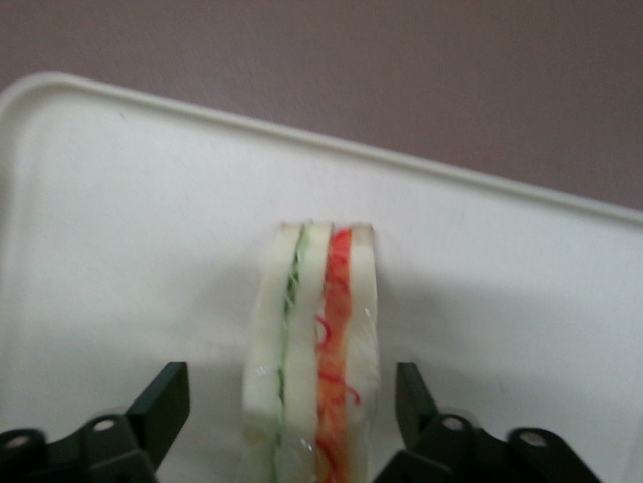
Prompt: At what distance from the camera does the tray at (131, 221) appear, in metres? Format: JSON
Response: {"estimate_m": 0.196}

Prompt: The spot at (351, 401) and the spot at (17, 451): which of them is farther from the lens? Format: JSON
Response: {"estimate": "spot at (351, 401)"}

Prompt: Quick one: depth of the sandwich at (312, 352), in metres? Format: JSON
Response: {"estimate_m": 0.148}

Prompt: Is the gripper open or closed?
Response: It is open.

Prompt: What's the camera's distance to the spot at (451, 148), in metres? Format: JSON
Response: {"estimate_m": 0.199}

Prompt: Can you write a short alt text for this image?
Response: A wrapped sandwich on a pale tray, viewed from a gripper's camera.

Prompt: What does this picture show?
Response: A plastic-wrapped sandwich with green and red-orange fillings lies on a cream tray between two black gripper fingers, with a brownish surface beyond the tray.

